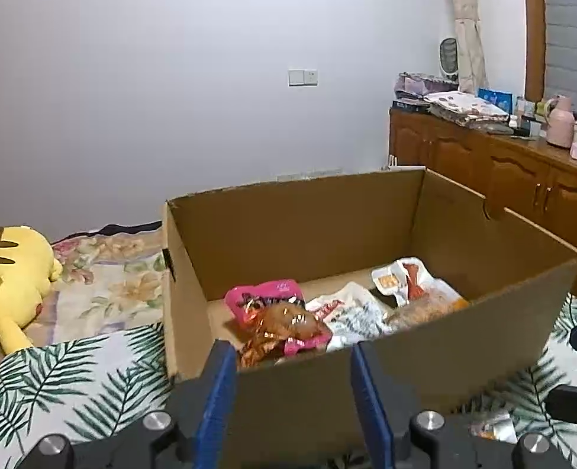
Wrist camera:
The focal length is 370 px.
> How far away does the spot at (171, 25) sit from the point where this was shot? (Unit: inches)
61.1 inches.
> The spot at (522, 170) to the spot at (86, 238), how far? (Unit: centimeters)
173.7 centimeters.
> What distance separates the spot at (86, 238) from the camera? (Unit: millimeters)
1094 millimeters.
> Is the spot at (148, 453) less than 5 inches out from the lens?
Yep.
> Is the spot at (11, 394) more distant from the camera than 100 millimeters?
Yep.
